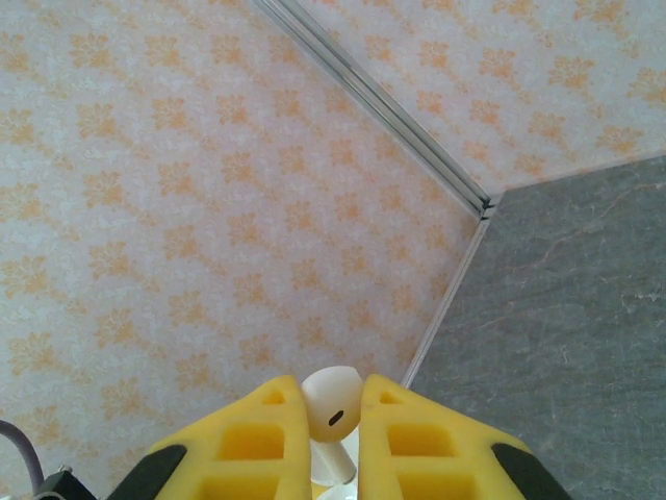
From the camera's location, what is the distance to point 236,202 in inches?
24.78

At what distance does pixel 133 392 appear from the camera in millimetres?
550

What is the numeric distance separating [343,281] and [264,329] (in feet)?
0.518

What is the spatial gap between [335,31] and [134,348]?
22.92 inches

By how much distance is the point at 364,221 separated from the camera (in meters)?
0.730

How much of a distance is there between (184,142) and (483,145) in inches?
19.60

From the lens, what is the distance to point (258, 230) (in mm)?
642

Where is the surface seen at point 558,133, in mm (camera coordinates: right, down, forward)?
(334, -170, 609)

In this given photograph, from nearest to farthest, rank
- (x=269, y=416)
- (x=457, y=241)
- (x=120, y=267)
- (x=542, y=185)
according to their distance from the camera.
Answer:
(x=269, y=416) → (x=120, y=267) → (x=542, y=185) → (x=457, y=241)

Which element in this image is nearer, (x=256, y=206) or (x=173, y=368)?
(x=173, y=368)

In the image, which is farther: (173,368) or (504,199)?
(504,199)

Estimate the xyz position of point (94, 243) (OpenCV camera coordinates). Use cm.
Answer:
(-32.5, -0.5, 54.0)

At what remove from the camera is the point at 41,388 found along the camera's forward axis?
0.504 metres

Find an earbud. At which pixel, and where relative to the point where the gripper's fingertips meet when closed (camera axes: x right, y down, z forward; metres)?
[333,401], offset (-0.001, -0.002, -0.007)

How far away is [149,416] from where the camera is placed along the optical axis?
0.557 m

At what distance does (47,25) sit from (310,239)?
463mm

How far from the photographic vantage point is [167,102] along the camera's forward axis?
0.591 m

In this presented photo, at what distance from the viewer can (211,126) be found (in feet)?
2.031
